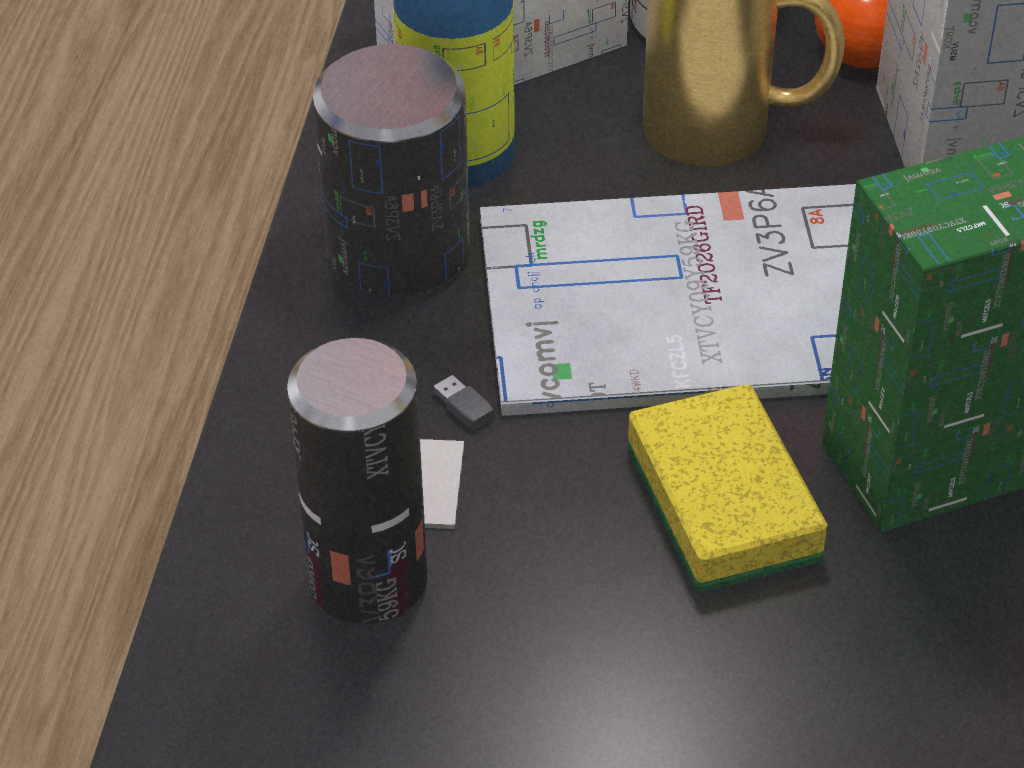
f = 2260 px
Input: What distance separates the USB stick at x=464, y=403 from the book at x=665, y=296 in inches?
Output: I'd say 5 inches.
Input: What's the distance from my viewpoint to point x=27, y=150 in inches?
Output: Looks like 96 inches.
Input: How much is the distance from the can at x=393, y=169 to point x=464, y=702 in inches?
Output: They're about 11 inches apart.
Input: Please tell me the depth of the USB stick at x=464, y=403 as seen from the camera. (in inches)
Output: About 43 inches from the camera.
Input: How far does the camera sit from the can at x=393, y=169 in inches?
Output: The camera is 43 inches from the can at x=393, y=169.
Input: Give an estimate of the distance between point x=44, y=494 and point x=486, y=591. (in inches)
Output: Straight line: 45 inches.
Input: How far into the scene is the book at x=665, y=296, counting from the camera in inches?
Output: The depth is 45 inches.
